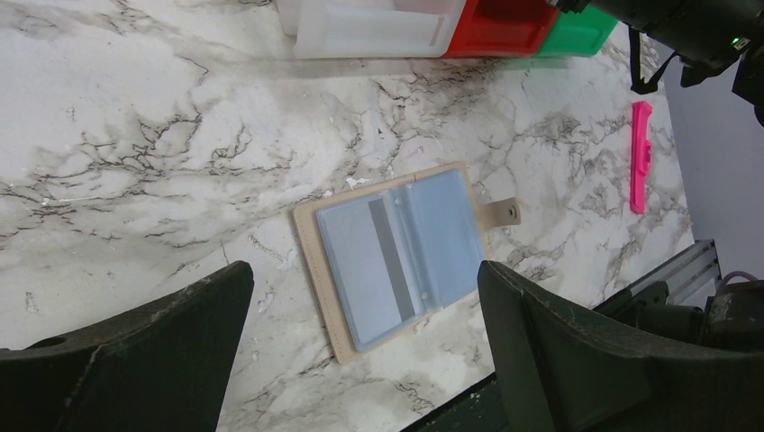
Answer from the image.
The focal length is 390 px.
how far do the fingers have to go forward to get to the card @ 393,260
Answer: Looks like 0.070 m.
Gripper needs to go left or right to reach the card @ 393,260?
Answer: Right, as far as I can tell.
